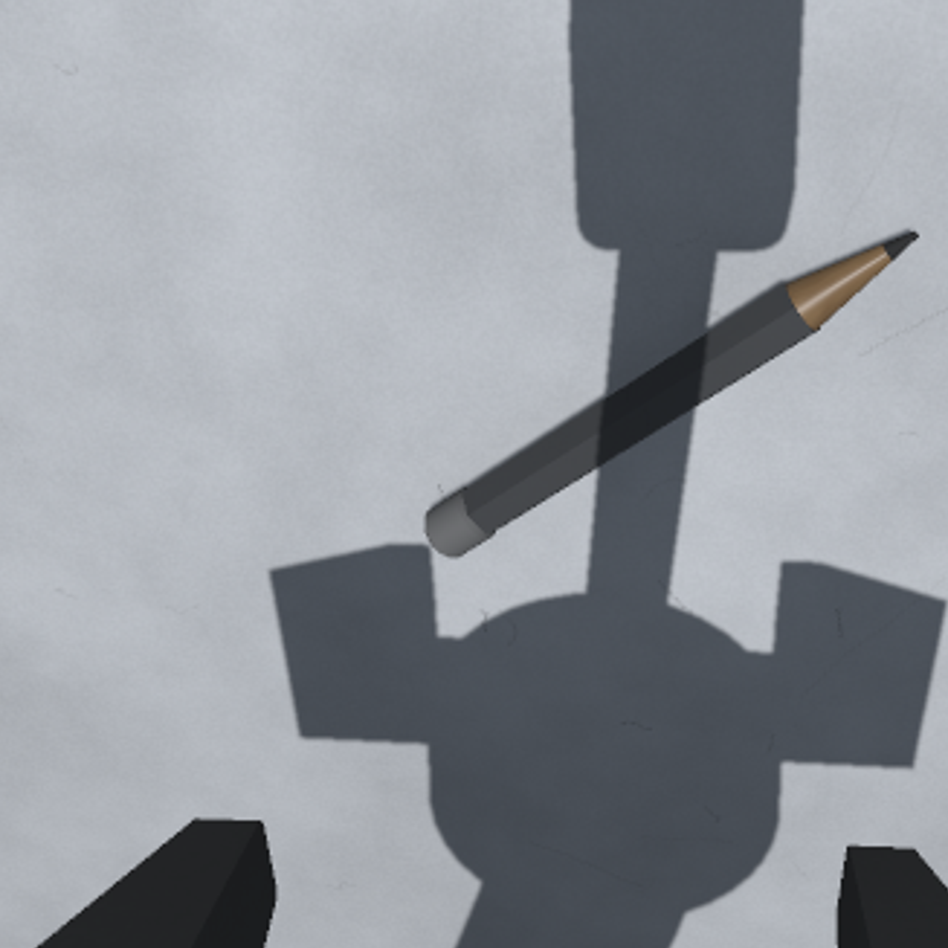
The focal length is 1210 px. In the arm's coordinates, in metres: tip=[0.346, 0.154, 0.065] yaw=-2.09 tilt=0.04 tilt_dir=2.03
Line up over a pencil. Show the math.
Pencil: at (653, 401)
Where the gripper would land: (612, 444)
Offset right in the picture ≈ 0.007 m
Offset up in the picture ≈ 0.008 m
Picture right, in the arm's axes = (cos(yaw), sin(yaw)) = (cos(-2.09), sin(-2.09)) = (-0.496, -0.868)
Picture up, in the arm's axes = (-sin(yaw), cos(yaw)) = (0.868, -0.496)
Move = offset right * picture right + offset up * picture up = 0.007 * (-0.496, -0.868) + 0.008 * (0.868, -0.496) = (0.003, -0.010) m
Goal = tip + move = (0.346, 0.154) + (0.003, -0.010) = (0.349, 0.144) m
Distance to move = sqrt(0.003^2 + (-0.010)^2) = 0.010 m
Lined up before the move (within 0.02 m)? 0.010 < 0.02, so yes
